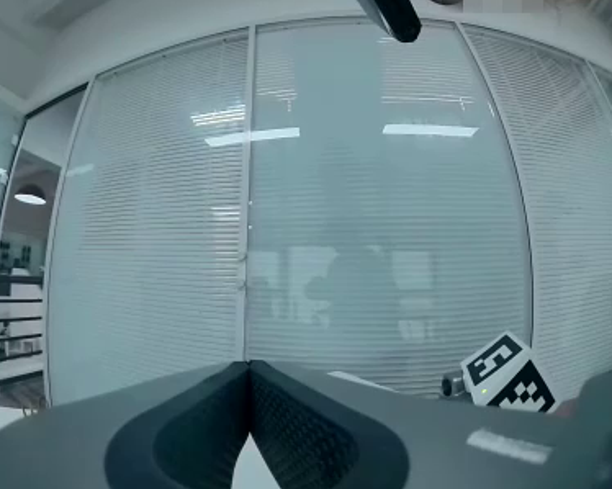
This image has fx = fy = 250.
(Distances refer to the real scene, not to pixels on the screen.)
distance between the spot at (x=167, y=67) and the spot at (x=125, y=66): 0.372 m
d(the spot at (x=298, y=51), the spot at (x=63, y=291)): 1.690 m
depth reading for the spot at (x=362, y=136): 0.921 m
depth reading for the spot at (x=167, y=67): 1.052 m
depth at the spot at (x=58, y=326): 0.835 m
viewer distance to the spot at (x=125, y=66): 1.067 m
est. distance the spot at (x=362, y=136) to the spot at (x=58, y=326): 1.694 m
